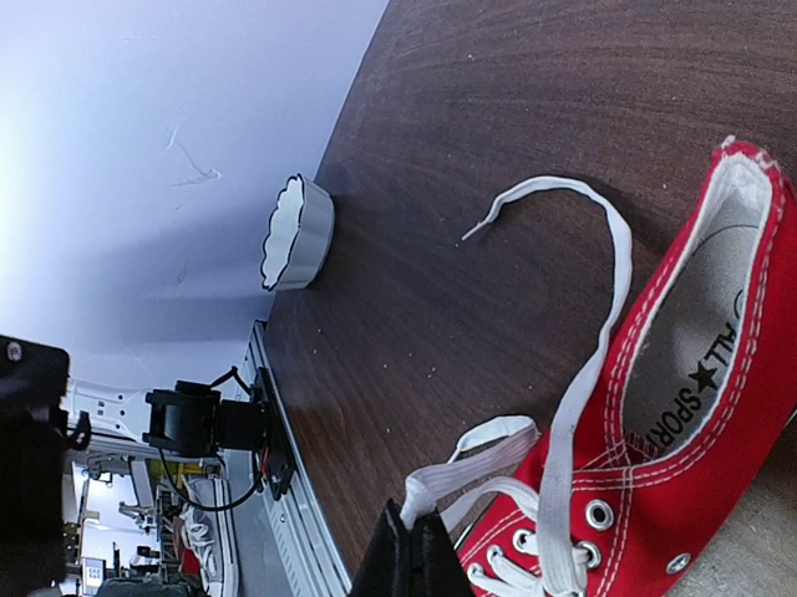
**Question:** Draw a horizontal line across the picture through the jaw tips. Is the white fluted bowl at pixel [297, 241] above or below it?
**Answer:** above

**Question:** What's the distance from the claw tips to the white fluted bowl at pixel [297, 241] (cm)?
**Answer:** approximately 36.3cm

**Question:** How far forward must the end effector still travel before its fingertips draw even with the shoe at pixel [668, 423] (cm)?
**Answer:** approximately 2.9cm

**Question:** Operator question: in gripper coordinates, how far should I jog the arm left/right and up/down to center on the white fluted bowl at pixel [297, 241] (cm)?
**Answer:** left: 11.3cm, down: 3.1cm

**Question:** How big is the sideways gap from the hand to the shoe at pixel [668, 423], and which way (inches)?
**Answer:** right: 3.4in

